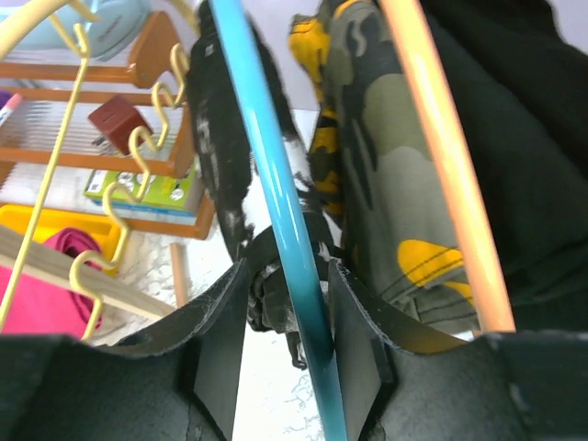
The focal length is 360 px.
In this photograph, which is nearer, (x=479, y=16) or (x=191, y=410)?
(x=191, y=410)

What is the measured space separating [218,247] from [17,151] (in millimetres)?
350

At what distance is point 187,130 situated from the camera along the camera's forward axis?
1.710 feet

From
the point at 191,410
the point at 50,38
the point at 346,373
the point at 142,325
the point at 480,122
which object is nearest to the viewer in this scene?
the point at 191,410

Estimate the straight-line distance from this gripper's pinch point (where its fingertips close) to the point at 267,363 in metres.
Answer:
0.43

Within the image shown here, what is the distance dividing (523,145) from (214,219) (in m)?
0.53

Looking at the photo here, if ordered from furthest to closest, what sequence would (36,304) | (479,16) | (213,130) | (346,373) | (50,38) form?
(36,304)
(50,38)
(479,16)
(213,130)
(346,373)

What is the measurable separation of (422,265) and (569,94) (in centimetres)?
13.3

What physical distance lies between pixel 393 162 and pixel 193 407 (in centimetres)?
16.7

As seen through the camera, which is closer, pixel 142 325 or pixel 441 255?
pixel 441 255

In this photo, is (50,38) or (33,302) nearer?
(50,38)

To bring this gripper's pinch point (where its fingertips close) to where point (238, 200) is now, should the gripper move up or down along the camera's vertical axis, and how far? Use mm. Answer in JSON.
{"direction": "up", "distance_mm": 32}

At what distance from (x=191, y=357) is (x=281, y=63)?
0.65 meters

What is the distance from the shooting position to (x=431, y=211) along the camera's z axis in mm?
180

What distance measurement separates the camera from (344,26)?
0.24m

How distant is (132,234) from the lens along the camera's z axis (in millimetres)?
657

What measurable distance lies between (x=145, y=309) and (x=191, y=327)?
0.39 metres

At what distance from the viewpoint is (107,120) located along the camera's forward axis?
0.50m

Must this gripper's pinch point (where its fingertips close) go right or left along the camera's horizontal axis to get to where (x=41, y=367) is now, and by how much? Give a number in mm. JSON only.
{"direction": "left", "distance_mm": 21}

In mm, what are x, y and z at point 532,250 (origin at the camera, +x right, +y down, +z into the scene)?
(122, 15, 181)

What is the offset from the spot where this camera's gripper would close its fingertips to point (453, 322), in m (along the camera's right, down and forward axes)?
(0.086, 0.032, 0.037)

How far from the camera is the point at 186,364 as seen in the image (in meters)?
0.06

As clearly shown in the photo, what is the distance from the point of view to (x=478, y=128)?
7.83 inches

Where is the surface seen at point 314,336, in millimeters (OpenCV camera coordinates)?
(9, 44, 136)

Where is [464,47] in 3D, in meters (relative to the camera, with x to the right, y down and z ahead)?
(0.117, -0.118, 0.241)

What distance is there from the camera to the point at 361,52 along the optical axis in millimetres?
224

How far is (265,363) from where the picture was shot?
53.4 cm
